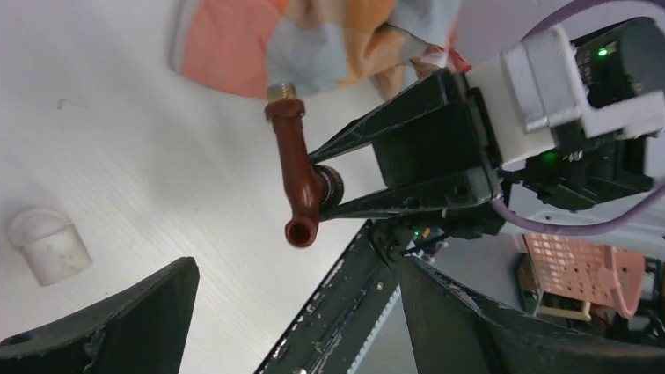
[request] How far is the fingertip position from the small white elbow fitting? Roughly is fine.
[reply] approx. 0.19 metres
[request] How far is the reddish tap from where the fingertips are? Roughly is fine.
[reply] approx. 0.10 metres
